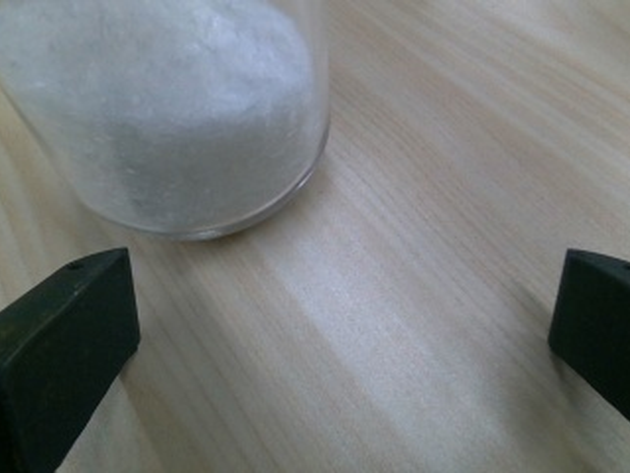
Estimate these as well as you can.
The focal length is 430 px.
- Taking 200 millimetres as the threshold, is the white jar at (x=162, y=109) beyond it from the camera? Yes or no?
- No.
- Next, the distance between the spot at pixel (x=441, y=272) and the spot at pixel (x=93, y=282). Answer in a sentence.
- The segment joining the spot at pixel (x=441, y=272) and the spot at pixel (x=93, y=282) has a length of 112 millimetres.
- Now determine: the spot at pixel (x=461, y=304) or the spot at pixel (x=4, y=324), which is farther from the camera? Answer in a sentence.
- Between the spot at pixel (x=461, y=304) and the spot at pixel (x=4, y=324), the one lying at greater depth is the spot at pixel (x=461, y=304).
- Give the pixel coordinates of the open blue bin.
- There isn't an open blue bin in this view.
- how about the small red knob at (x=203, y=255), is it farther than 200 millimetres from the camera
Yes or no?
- There isn't a small red knob in this view.
